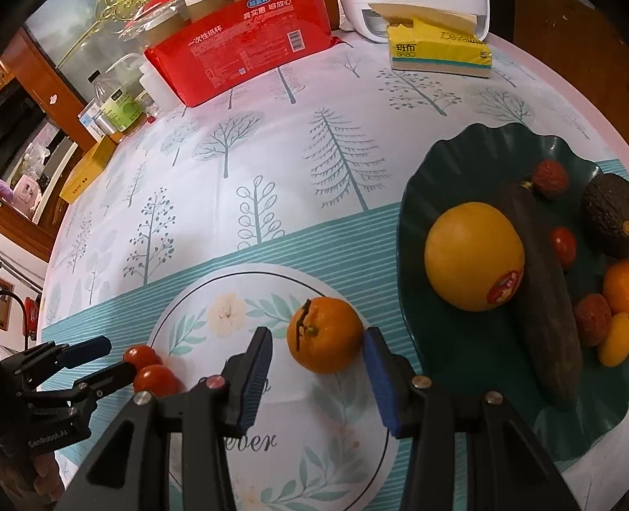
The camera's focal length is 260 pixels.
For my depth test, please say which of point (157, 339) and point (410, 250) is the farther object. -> Point (157, 339)
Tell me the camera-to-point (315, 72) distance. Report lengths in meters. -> 0.287 m
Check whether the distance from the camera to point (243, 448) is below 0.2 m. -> Yes
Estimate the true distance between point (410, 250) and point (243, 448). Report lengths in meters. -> 0.155 m
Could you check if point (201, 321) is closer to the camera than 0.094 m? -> No
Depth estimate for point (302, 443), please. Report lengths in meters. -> 0.116 m
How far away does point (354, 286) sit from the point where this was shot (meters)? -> 0.150 m
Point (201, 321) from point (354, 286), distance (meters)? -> 0.110 m
